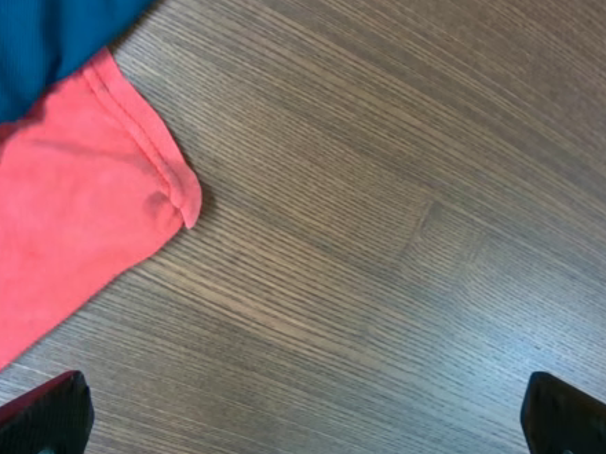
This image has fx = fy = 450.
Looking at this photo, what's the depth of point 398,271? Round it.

About 23 centimeters

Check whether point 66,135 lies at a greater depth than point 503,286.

No

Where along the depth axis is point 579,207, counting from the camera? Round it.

About 25 centimeters

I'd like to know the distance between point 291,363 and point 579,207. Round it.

About 19 centimeters

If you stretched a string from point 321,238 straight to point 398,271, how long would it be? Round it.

About 4 centimeters

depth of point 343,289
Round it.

About 22 centimeters

